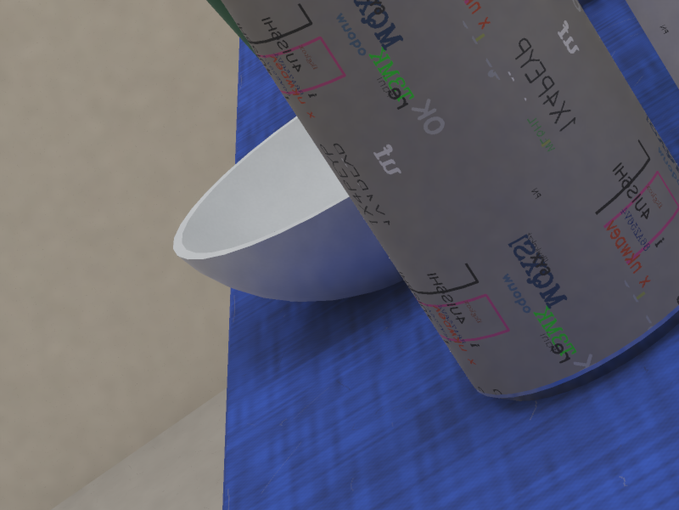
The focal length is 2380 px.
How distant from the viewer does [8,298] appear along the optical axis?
11.728ft

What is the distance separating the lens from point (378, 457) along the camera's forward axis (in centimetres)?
55.7

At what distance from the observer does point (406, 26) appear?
49.3 centimetres

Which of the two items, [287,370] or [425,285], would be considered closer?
[425,285]

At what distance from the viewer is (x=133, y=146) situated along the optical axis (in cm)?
357.3

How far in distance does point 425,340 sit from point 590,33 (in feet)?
0.388

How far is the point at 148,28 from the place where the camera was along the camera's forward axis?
3546mm

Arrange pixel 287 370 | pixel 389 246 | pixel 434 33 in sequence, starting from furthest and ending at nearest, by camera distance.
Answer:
pixel 287 370, pixel 389 246, pixel 434 33

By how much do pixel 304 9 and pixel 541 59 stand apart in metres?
0.051

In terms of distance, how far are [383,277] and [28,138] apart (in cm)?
293.4

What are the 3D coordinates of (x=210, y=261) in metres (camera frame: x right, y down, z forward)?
(-0.035, 0.002, 0.648)

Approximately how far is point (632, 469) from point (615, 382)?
45 mm

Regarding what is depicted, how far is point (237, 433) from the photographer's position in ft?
2.067

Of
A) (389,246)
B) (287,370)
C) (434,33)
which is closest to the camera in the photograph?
(434,33)

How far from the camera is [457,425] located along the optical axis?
0.546 meters

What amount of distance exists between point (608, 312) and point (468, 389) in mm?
58

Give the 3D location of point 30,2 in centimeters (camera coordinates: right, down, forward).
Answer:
(-45.5, -37.0, 350.3)

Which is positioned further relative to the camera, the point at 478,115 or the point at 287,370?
the point at 287,370

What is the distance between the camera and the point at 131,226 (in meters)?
3.594

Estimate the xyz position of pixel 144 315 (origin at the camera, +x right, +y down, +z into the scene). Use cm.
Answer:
(-29.6, 9.2, 362.3)

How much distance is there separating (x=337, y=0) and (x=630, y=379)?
0.103 m

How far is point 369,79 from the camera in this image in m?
0.499
